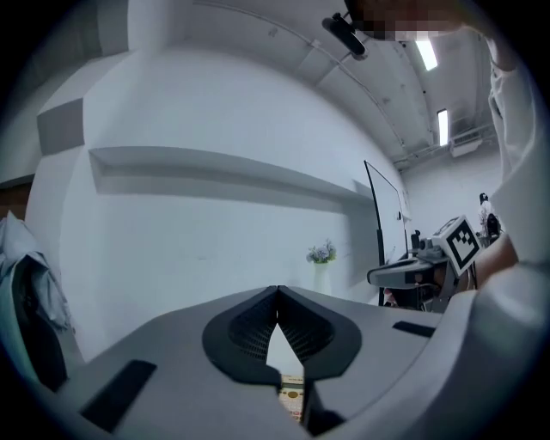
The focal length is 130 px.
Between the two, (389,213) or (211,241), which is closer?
(211,241)

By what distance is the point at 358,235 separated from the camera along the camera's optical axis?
118.2 centimetres

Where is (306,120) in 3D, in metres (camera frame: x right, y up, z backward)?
(0.251, 0.802, -0.884)

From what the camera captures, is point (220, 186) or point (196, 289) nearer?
point (196, 289)

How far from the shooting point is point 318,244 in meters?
0.884

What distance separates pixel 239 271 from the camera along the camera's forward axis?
601 millimetres

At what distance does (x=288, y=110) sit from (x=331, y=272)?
127.8 centimetres

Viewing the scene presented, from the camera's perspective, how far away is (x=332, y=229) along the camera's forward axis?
0.988m

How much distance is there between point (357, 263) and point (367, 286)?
36.2cm

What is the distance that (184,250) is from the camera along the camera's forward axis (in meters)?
0.502

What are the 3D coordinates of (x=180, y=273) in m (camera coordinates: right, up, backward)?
(-0.417, -0.239, -0.474)

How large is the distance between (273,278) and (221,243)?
337mm

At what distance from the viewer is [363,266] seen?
115.1 centimetres

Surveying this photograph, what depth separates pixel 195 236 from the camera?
536 millimetres

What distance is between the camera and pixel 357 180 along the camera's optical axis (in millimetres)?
1091

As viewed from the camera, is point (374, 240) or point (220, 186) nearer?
point (220, 186)

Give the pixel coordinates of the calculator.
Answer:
(292, 397)

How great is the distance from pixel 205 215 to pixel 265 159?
0.401 metres
